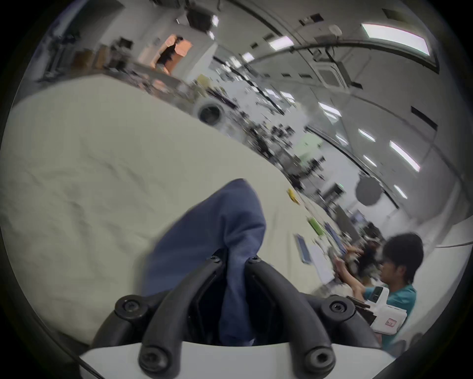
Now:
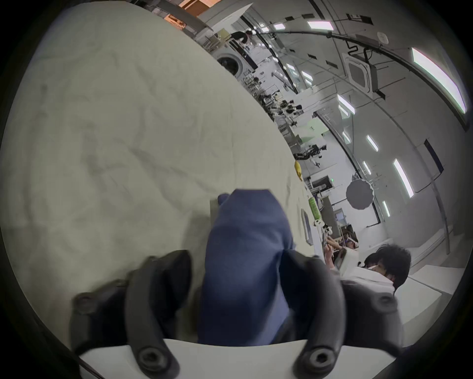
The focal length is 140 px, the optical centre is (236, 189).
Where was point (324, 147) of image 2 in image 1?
[322, 158]
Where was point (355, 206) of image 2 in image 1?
[367, 204]
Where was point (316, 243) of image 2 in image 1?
[319, 260]
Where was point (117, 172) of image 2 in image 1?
[139, 248]
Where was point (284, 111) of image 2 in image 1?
[275, 137]
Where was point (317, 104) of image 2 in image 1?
[304, 118]
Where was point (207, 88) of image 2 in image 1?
[183, 165]
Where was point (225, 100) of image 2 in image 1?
[200, 167]
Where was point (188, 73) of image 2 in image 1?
[166, 158]
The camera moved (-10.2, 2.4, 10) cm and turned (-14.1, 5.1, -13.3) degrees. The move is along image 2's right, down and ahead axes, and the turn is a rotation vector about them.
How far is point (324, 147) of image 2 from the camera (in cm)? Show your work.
Same point in image 1: (322, 158)
Lens distortion: too large to triangulate
Depth ≈ 400.1 cm
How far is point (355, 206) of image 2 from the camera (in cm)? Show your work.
Same point in image 1: (367, 204)
Lens distortion: too large to triangulate
Depth ≈ 281.7 cm
